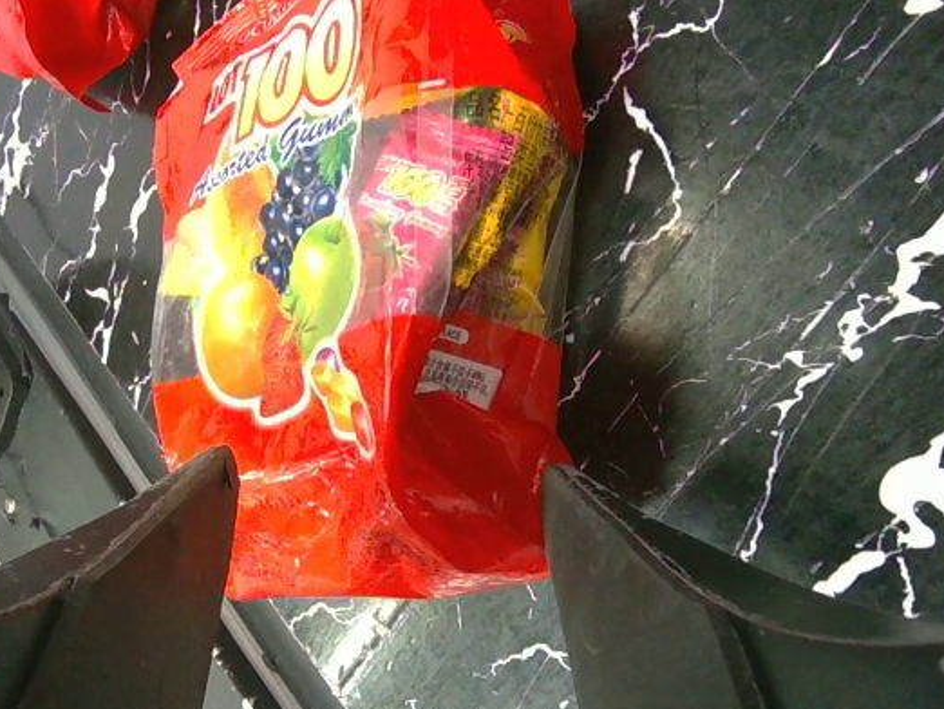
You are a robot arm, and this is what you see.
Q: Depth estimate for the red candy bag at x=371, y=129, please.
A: It's 0.155 meters away.
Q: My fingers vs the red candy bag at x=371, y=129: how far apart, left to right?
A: Best guess: 0.002 meters to the left.
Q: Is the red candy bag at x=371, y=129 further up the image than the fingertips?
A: Yes.
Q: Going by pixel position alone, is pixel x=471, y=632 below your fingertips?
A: Yes.
